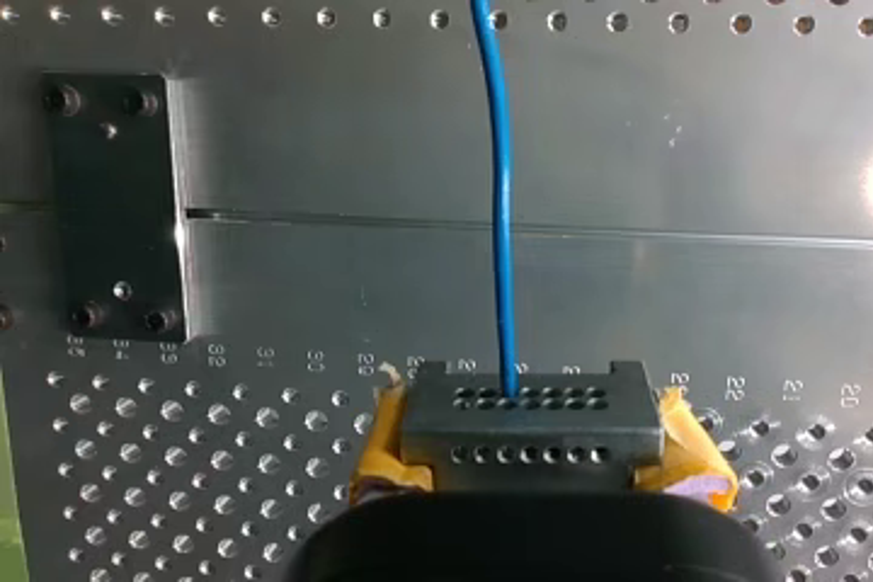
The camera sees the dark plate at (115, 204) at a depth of 27.5 centimetres.
